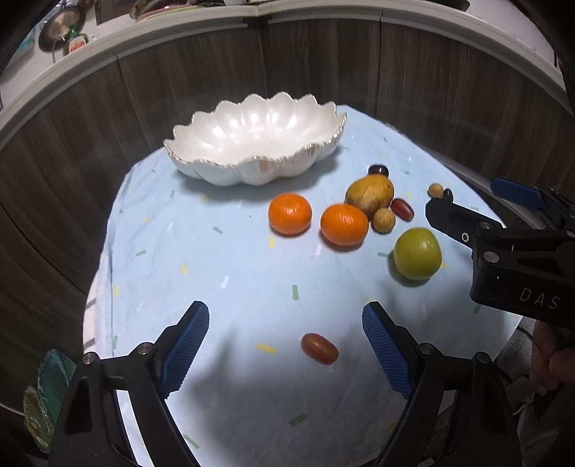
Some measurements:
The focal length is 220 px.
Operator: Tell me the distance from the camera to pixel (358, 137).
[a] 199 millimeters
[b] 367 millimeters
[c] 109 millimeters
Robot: b
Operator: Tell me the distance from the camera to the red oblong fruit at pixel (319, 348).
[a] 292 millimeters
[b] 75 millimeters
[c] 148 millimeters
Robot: c
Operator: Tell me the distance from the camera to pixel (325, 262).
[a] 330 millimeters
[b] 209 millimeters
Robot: b
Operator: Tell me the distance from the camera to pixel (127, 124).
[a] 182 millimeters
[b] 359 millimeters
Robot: b
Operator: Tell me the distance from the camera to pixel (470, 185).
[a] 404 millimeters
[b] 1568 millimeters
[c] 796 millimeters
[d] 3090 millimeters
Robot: a
